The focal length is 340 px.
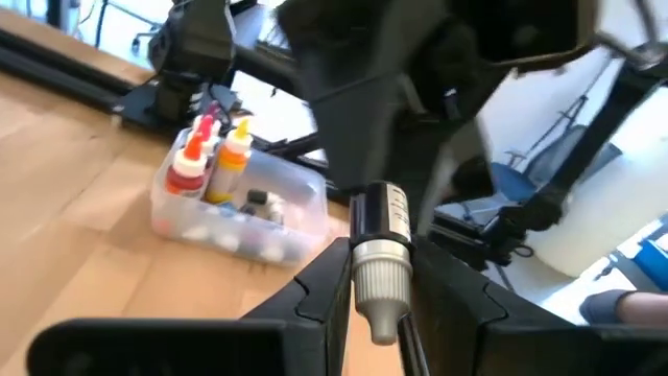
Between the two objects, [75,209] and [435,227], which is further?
[435,227]

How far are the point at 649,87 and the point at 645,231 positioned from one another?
130.11 inches

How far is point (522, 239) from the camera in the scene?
2.037ft

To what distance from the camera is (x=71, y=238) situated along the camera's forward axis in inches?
11.89

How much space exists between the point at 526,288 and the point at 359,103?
2.963 m

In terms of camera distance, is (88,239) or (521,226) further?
(521,226)

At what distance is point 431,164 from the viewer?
6.49 inches

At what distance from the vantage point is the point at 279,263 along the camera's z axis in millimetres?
391

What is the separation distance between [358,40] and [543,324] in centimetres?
11.5

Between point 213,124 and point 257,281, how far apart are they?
0.172 metres

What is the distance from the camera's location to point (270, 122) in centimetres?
62.7

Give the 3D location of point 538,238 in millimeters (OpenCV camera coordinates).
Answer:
(1908, 446, 3188)

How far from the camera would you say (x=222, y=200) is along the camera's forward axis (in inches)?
15.85

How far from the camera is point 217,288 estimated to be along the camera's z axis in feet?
1.101

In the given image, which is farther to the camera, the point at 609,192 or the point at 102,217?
the point at 609,192

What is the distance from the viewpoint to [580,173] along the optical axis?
54.0 cm

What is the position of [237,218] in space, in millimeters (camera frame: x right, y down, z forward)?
(-99, 27, 337)

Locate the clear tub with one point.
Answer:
(238, 217)
